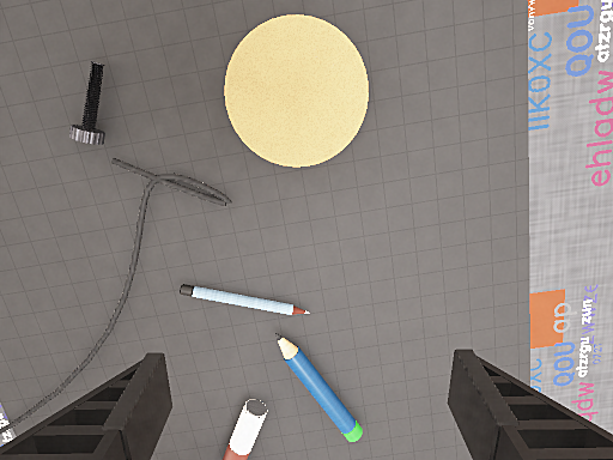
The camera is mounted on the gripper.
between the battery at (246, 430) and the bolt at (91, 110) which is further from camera the battery
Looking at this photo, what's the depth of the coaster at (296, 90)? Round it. 25 cm
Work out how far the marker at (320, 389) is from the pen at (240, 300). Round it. 9 cm
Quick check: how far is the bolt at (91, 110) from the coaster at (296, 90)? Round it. 13 cm
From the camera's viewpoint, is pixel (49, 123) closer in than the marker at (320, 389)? yes
